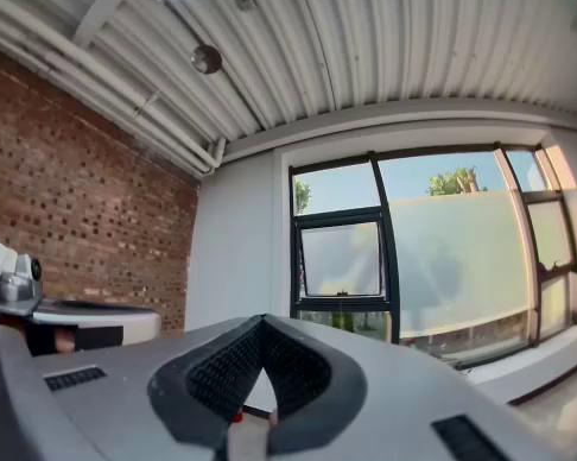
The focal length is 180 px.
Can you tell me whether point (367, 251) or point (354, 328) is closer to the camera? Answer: Point (354, 328).
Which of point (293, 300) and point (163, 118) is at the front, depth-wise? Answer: Point (163, 118).
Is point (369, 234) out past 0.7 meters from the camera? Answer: Yes.
